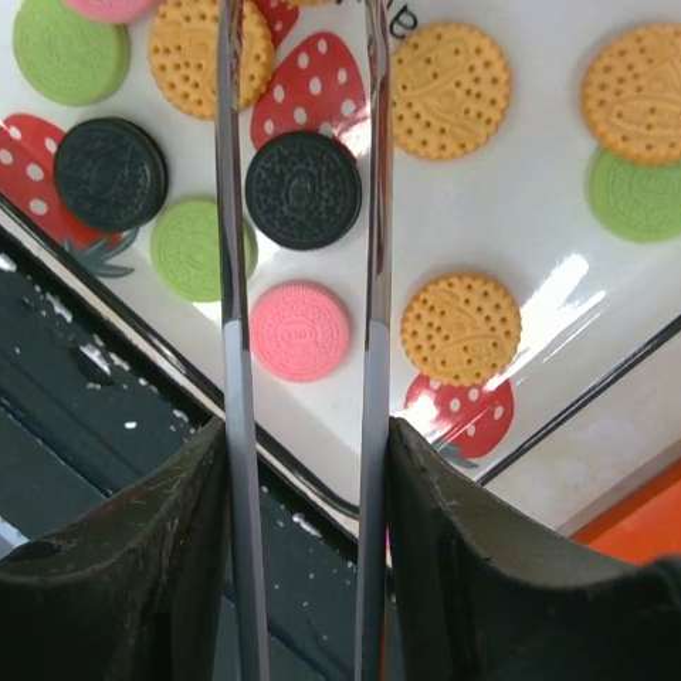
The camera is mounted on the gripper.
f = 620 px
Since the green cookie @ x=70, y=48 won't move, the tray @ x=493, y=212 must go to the left in the image to meet it.
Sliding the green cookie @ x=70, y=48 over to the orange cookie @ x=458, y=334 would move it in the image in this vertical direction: down.
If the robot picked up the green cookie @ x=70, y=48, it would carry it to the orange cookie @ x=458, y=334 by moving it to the right in the frame.
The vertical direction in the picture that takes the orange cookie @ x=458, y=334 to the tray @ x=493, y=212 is up.
